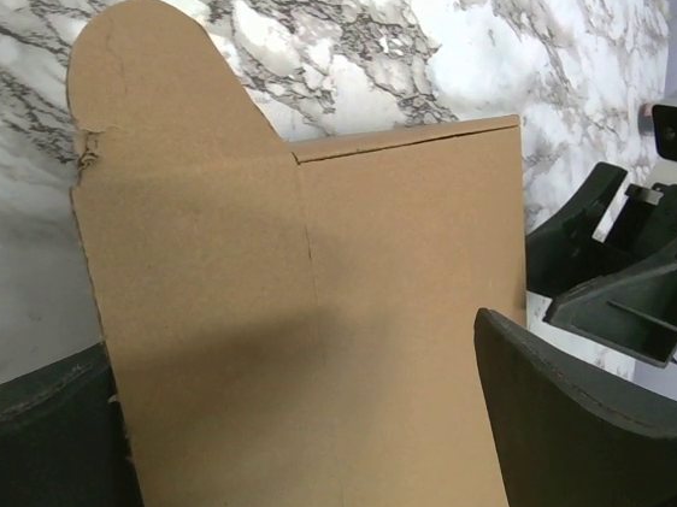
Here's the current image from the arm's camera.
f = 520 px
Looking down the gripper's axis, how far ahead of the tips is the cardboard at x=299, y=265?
0.008m

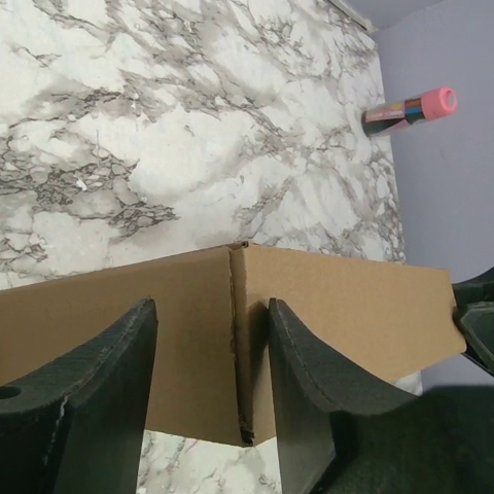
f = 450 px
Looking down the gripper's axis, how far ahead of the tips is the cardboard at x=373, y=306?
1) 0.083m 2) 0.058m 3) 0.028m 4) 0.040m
4)

